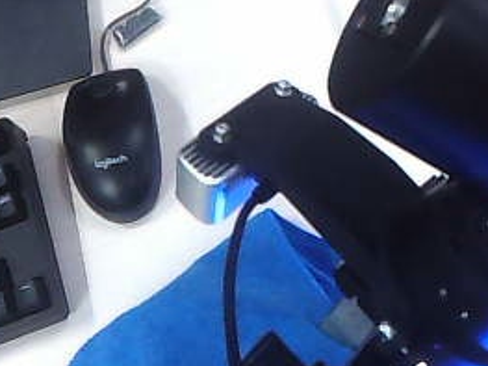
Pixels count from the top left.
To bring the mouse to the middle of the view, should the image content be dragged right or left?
right
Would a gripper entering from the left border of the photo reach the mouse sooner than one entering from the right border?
yes
